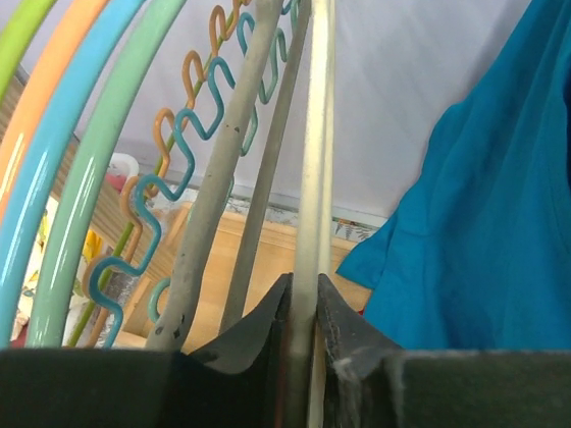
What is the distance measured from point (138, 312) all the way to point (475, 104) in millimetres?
501

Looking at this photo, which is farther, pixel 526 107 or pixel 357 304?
pixel 357 304

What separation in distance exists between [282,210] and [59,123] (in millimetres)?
584

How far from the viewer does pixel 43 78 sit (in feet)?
0.465

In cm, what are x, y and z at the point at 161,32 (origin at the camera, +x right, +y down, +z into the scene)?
(-4.6, -6.7, 15.1)

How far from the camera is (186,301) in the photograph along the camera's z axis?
0.114 metres

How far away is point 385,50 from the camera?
16.70 inches

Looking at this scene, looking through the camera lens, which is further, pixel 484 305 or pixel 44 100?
pixel 484 305

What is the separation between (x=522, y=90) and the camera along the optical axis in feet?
0.973

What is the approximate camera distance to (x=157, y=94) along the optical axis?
24.25 inches

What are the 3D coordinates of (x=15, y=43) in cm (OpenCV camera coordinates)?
(-10.1, -6.4, 15.6)

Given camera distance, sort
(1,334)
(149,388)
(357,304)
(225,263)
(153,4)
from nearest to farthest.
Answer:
(149,388) < (1,334) < (153,4) < (357,304) < (225,263)

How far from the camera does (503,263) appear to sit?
0.333 meters

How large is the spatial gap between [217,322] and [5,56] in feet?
1.600

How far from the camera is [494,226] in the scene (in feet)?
1.154

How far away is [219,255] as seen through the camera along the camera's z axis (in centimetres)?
65.2

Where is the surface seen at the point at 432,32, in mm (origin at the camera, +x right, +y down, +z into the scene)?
(145, -179, 390)

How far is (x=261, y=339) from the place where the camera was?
84mm

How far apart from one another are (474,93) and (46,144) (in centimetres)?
34.8

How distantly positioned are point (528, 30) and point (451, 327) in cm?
31.1

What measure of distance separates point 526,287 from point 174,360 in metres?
0.242

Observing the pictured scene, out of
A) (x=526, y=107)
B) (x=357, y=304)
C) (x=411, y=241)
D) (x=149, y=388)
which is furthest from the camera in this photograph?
(x=357, y=304)
